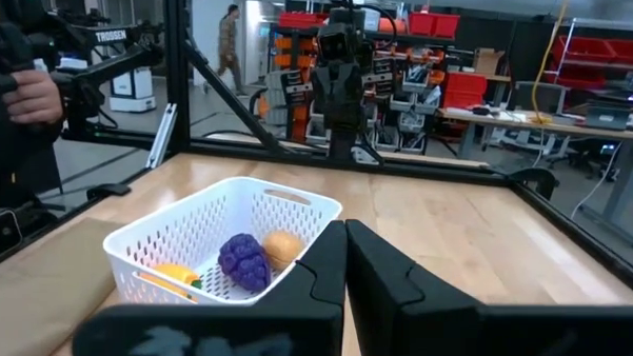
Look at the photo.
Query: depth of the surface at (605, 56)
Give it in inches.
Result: 132.9
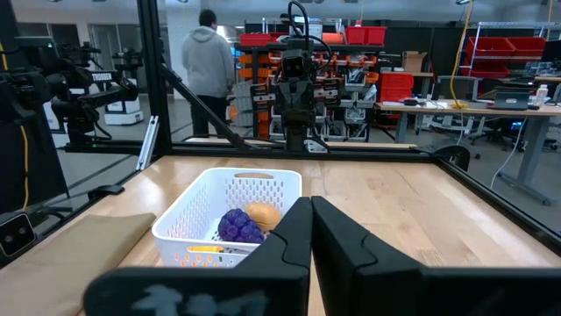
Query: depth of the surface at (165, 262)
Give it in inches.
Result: 11.0
